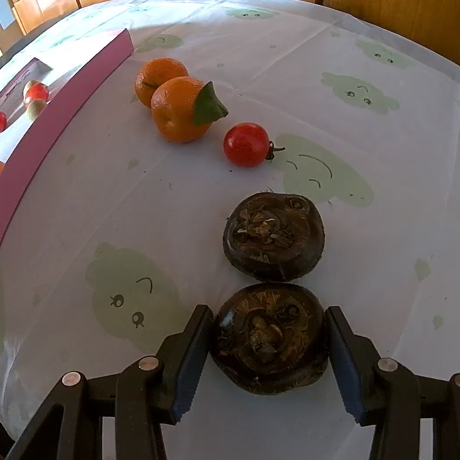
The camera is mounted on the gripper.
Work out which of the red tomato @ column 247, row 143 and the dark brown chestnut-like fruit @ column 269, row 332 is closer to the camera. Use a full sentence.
The red tomato @ column 247, row 143 and the dark brown chestnut-like fruit @ column 269, row 332 differ in depth, and the closer of them is the dark brown chestnut-like fruit.

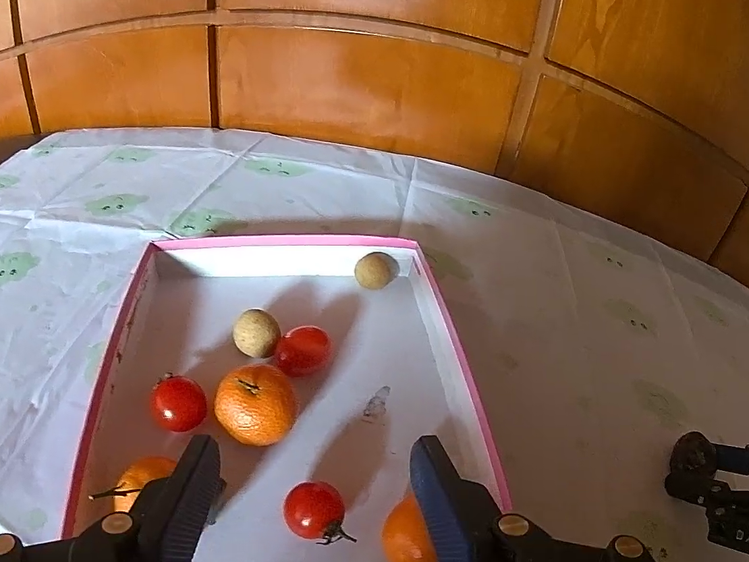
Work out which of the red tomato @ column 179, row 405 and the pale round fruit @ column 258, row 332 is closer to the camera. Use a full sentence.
The red tomato @ column 179, row 405 and the pale round fruit @ column 258, row 332 differ in depth, and the closer of them is the red tomato.

